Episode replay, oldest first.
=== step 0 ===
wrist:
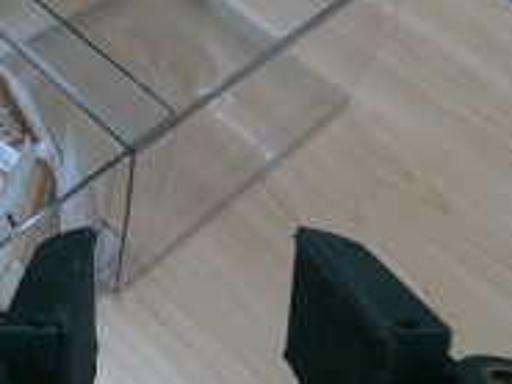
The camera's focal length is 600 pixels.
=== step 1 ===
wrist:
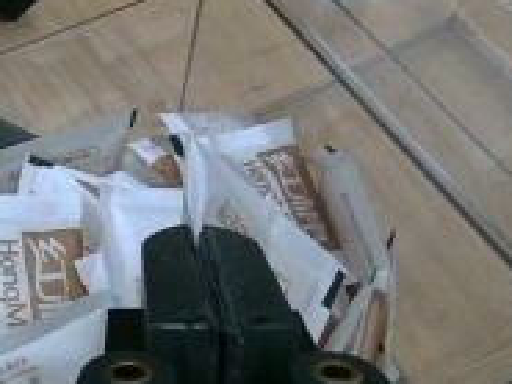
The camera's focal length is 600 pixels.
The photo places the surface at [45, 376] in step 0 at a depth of 0.068 m.
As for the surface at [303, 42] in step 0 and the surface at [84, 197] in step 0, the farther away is the surface at [303, 42] in step 0.
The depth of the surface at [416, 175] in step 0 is 0.356 m.
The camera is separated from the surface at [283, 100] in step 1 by 0.210 m.
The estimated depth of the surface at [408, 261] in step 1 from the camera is 0.203 m.
